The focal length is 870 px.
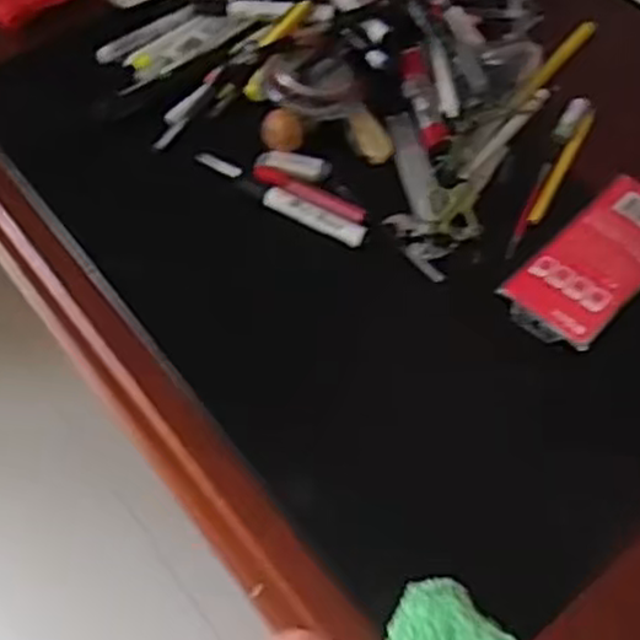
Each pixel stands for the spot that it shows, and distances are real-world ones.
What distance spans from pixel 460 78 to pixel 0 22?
1.419 ft

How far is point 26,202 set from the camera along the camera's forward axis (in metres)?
0.720

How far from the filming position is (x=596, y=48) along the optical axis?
0.824 metres

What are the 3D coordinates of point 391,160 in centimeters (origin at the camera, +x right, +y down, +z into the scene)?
(6.3, -14.0, 75.5)

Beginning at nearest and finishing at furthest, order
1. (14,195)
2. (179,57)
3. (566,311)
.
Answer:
(566,311)
(14,195)
(179,57)

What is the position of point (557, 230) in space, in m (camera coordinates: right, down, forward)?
(0.194, -0.073, 0.704)

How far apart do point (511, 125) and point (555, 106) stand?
0.048 m

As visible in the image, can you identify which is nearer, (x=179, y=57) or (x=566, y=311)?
(x=566, y=311)

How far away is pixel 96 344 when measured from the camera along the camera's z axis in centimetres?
65.7

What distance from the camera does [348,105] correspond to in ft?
2.471

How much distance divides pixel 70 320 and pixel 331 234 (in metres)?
0.214

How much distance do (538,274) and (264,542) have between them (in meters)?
0.292

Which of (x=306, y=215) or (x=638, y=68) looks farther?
(x=638, y=68)

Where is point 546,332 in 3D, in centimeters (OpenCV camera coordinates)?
(17.1, 0.9, 65.3)

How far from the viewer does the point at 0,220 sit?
70.8cm

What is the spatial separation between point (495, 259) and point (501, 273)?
1.4 centimetres

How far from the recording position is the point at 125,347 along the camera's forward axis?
2.151 feet

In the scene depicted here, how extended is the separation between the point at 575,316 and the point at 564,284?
0.097ft

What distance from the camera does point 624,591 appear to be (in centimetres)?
56.6

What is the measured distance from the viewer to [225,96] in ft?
2.543

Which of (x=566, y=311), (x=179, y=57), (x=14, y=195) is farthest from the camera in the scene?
(x=179, y=57)

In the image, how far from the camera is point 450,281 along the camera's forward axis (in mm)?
678

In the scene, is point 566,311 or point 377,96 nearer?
point 566,311
